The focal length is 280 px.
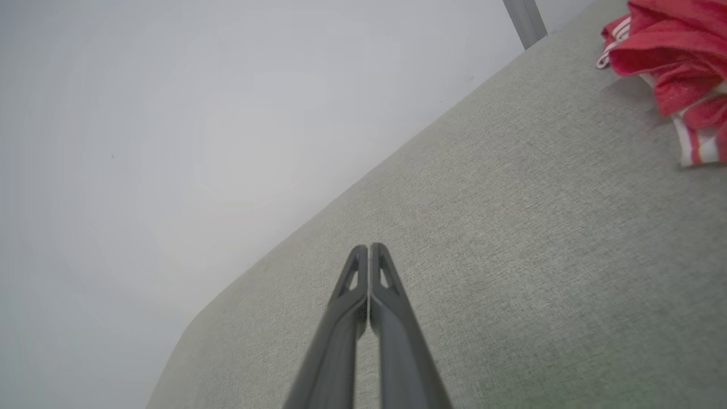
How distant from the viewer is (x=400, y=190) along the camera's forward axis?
32.4 centimetres

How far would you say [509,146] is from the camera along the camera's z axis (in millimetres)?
251

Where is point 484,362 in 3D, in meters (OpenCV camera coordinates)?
(0.070, 0.093, 0.161)

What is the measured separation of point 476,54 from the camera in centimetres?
53.2

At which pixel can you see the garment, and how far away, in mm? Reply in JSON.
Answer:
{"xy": [676, 62], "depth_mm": 149}

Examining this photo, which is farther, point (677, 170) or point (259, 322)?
point (259, 322)

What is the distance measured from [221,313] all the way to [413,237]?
397mm

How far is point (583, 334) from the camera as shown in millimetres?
140

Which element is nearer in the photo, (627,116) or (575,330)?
(575,330)

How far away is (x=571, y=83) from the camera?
0.252 m

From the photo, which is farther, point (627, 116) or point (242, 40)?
point (242, 40)

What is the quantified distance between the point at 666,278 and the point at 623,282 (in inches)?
0.68

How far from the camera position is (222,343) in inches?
15.26

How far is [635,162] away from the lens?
0.169 metres

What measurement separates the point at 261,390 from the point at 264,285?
0.166 metres

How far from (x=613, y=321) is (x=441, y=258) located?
0.108 metres

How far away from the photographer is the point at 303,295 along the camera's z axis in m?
0.320

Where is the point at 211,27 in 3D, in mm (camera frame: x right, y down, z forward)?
(-239, -273, 429)
